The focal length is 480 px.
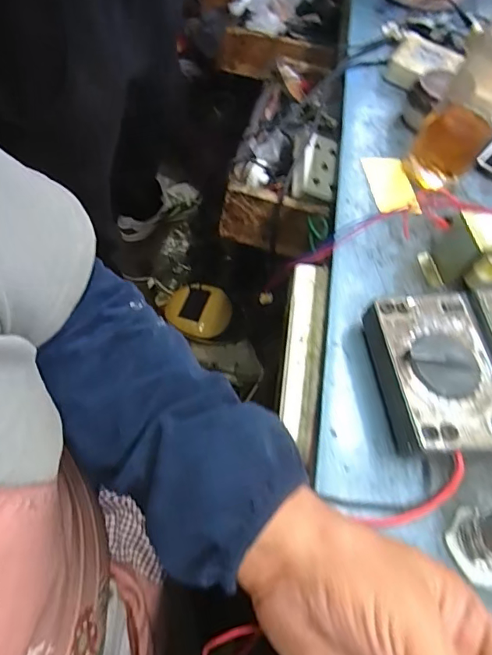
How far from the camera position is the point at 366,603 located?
0.846ft

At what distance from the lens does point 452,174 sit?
1.573ft

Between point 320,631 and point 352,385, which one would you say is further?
point 352,385

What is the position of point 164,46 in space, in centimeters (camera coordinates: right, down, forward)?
(-10.6, -37.5, 56.5)

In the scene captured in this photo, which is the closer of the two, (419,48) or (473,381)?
(473,381)

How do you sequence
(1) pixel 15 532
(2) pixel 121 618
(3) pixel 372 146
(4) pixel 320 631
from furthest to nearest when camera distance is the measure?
(3) pixel 372 146 → (2) pixel 121 618 → (4) pixel 320 631 → (1) pixel 15 532

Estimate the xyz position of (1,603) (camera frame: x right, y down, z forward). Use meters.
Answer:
(-0.112, 0.120, 0.235)

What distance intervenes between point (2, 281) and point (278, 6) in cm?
84.2

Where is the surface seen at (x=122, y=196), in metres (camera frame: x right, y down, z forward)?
(-0.333, -0.359, 1.209)

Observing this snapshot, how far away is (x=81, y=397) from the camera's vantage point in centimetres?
32.0

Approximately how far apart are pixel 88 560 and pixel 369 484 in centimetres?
19.9

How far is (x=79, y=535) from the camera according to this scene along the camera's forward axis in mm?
356

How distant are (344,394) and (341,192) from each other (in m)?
0.208

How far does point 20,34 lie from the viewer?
0.410 m

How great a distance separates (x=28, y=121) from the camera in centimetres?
49.1

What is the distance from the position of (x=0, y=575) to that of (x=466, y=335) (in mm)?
324

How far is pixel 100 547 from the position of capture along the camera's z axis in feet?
1.259

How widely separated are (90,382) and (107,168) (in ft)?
1.223

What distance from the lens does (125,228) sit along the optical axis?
130.7cm

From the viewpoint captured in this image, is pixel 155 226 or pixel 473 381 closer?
pixel 473 381

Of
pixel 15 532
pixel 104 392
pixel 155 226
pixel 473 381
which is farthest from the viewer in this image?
pixel 155 226

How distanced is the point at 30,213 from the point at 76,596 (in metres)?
0.249

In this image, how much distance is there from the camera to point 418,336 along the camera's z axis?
1.193 feet
